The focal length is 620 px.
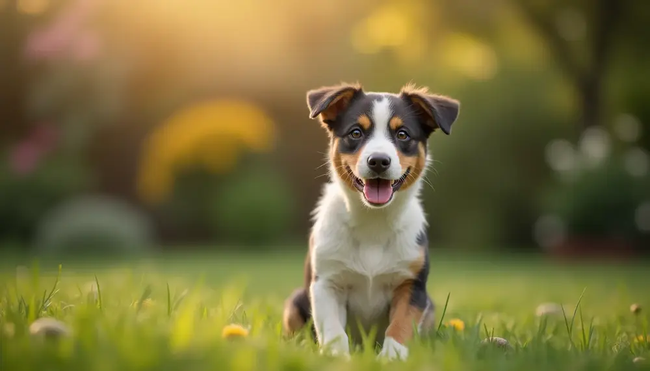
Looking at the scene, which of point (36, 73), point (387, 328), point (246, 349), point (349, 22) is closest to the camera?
point (246, 349)

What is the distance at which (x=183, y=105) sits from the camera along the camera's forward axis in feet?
52.8

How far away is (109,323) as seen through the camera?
237 cm

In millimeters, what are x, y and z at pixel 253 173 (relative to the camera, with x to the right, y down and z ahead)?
(-1646, -268, 14203)

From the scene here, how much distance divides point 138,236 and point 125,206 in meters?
1.46

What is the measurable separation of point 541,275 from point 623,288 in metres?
3.62

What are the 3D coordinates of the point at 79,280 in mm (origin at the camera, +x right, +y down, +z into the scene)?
(-2574, 995, 6500)

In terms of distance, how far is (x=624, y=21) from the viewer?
16.2 metres

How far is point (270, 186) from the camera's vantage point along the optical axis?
14.1m

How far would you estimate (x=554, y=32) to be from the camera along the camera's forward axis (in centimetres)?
1623

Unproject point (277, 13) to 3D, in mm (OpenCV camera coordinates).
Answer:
(-1334, -4859, 17547)

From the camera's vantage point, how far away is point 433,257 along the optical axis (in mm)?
13195

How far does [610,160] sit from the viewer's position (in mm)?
12680

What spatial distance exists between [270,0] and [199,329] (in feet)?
53.2

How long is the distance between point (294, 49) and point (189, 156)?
5269mm

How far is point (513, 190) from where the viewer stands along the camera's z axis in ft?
48.2

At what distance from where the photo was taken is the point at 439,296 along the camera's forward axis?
6.50 m

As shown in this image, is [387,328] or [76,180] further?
[76,180]

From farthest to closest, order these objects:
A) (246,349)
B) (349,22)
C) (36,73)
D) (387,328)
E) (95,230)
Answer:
(349,22), (36,73), (95,230), (387,328), (246,349)

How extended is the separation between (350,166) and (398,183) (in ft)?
0.95

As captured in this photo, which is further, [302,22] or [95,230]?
[302,22]

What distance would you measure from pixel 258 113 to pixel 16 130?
570 cm

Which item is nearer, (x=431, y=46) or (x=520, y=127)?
(x=520, y=127)
